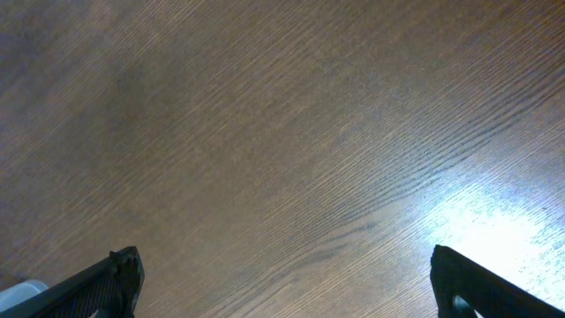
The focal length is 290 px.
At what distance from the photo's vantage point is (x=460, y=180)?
273 mm

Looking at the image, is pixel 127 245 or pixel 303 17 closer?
pixel 303 17

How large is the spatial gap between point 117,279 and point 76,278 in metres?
0.013

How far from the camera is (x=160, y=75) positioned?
0.932ft

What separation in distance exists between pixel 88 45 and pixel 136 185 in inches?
5.85

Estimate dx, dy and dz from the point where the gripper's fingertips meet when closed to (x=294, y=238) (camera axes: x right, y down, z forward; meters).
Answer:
(0.015, 0.046, 0.195)

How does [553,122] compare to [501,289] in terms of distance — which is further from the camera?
[553,122]

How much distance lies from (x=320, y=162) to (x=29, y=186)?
31.0cm

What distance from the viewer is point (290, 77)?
27.5 centimetres

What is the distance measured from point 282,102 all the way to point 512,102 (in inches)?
8.42

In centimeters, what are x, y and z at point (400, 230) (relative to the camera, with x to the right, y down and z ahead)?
(11.9, 7.2, 28.1)

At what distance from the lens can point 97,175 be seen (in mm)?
298

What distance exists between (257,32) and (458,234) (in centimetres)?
27.7

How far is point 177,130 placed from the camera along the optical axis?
28.8 centimetres

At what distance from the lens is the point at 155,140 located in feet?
0.952

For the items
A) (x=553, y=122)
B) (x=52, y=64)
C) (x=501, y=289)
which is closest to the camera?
(x=501, y=289)

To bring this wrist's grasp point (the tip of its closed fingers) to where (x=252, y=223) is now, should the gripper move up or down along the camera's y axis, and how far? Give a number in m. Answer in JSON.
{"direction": "down", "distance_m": 0.031}

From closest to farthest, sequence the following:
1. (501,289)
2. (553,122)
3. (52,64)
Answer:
(501,289) → (553,122) → (52,64)

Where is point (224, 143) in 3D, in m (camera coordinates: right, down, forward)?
(-0.055, -0.014, 0.286)

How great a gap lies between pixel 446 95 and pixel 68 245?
41.7 cm

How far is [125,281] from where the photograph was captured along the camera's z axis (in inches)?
3.38

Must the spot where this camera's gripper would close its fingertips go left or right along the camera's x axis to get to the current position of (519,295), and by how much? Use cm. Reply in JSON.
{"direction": "right", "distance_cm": 5.3}

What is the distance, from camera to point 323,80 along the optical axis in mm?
274

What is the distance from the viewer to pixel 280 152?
0.927 ft

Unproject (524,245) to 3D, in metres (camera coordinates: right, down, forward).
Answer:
(0.237, 0.084, 0.274)

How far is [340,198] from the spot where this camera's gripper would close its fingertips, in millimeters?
197

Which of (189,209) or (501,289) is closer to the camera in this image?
(501,289)
